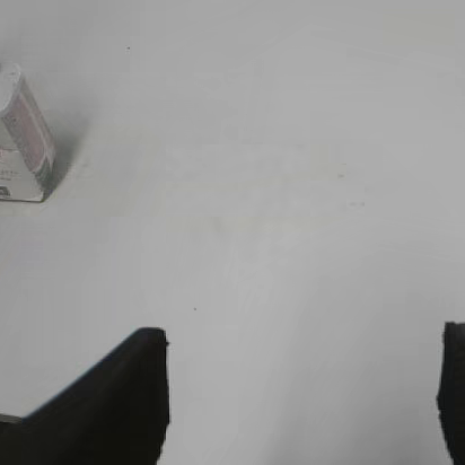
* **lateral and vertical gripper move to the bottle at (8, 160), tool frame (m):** left 0.213; down 0.036
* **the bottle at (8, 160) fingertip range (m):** 0.373
